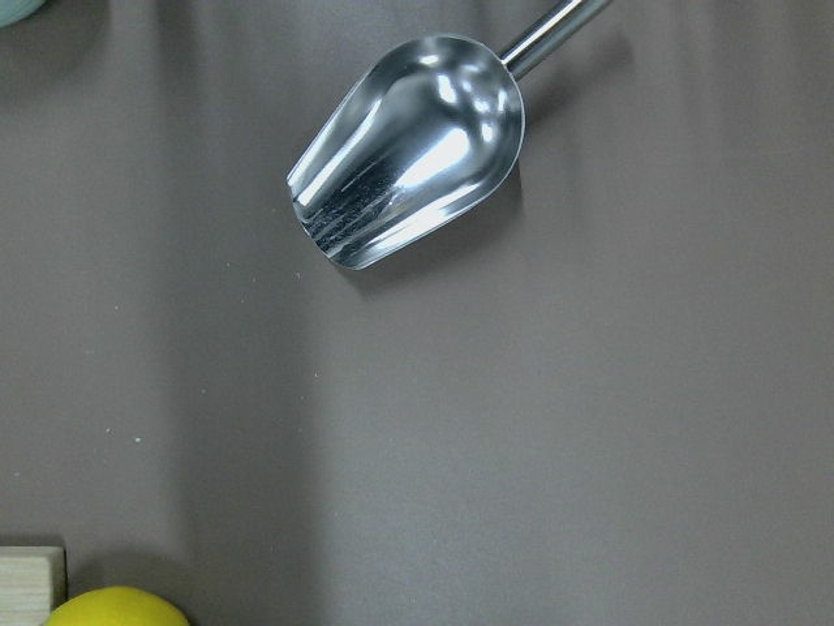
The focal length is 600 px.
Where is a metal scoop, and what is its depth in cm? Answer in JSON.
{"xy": [411, 150], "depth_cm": 33.8}
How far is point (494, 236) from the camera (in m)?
0.370
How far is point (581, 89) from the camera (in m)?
0.368
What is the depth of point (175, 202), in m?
0.373
